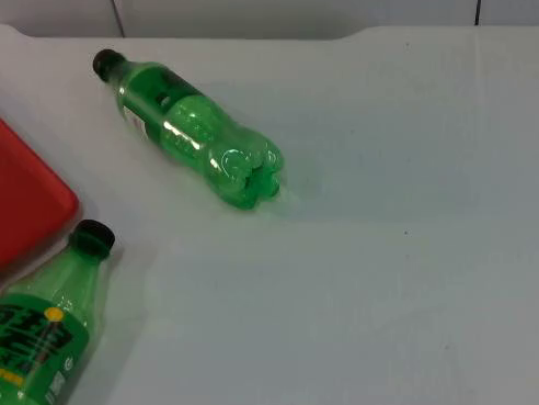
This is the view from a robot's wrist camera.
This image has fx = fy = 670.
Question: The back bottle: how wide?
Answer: 5.8 centimetres.

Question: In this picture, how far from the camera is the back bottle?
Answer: 54.2 centimetres.

